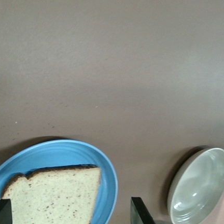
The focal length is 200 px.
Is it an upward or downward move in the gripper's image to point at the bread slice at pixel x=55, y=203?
down
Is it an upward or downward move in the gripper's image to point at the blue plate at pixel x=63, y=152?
up
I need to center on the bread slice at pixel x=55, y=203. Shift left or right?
left
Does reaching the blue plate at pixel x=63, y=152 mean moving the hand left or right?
left
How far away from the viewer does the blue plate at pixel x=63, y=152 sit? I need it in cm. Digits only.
26.7
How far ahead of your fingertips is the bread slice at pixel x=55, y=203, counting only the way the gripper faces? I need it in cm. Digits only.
9.6
